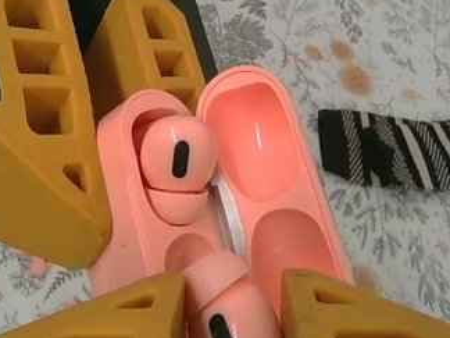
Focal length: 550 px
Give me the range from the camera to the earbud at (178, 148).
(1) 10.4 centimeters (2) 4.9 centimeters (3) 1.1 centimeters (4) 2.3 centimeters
(1) 10.4 centimeters
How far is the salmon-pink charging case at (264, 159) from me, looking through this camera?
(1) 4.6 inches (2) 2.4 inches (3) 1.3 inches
(1) 4.6 inches
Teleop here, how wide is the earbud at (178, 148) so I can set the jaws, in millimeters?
14 millimeters
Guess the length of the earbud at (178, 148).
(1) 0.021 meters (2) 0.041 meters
(1) 0.021 meters
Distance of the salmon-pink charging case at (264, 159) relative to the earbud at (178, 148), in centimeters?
2.1 centimeters
